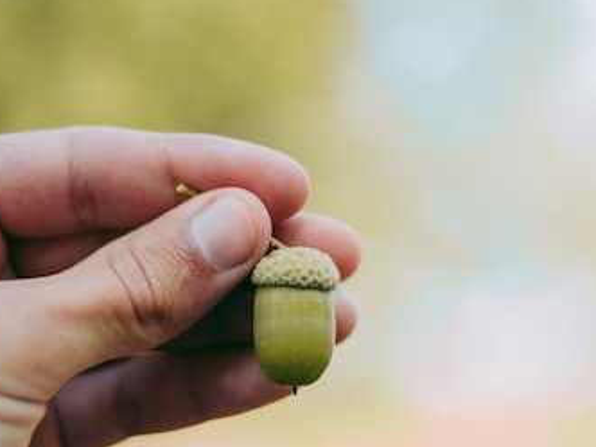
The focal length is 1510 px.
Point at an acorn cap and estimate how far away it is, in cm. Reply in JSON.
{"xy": [297, 270], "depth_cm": 27.9}
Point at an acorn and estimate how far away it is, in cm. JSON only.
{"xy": [295, 315], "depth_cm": 27.7}
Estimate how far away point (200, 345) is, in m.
0.32
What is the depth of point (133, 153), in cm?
30.5
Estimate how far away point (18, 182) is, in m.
0.30
